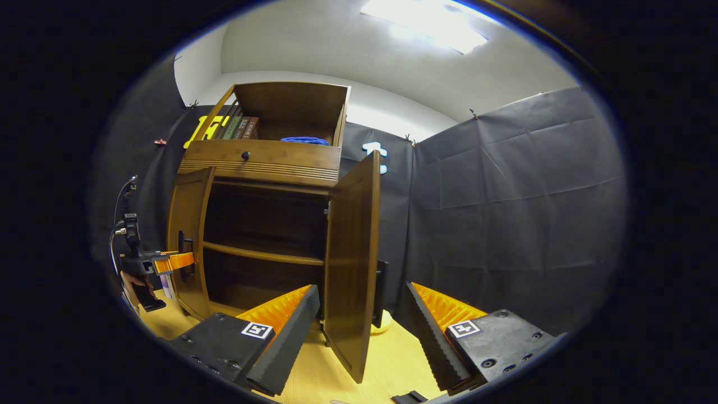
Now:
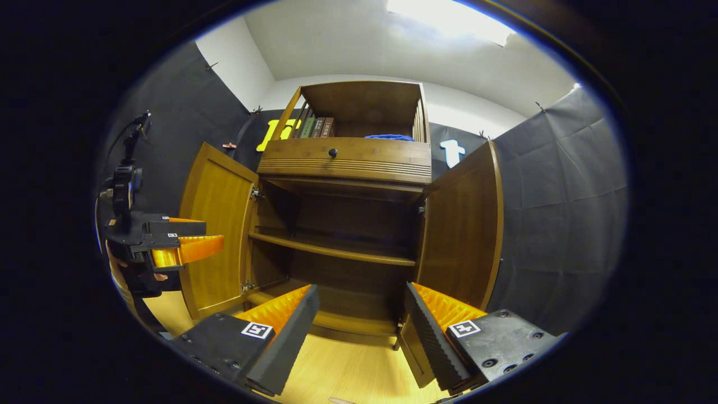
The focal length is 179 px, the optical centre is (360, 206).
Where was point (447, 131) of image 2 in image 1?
[373, 133]
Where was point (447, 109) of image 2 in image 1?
[379, 112]
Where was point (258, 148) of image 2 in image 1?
[184, 145]
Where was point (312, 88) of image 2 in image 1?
[245, 86]
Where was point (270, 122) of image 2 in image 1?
[201, 118]
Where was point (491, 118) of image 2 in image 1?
[422, 122]
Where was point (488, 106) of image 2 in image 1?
[421, 112]
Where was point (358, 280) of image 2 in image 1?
[279, 280]
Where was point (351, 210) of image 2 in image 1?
[267, 210]
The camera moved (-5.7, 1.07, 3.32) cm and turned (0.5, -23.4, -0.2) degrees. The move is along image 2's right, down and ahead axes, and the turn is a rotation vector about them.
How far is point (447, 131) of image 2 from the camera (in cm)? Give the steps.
Same point in image 1: (373, 133)
Lens distortion: too large to triangulate
Depth by eye ~ 119.7 cm
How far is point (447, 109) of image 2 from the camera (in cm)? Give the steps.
Same point in image 1: (379, 112)
Lens distortion: too large to triangulate
Depth by eye ~ 154.8 cm
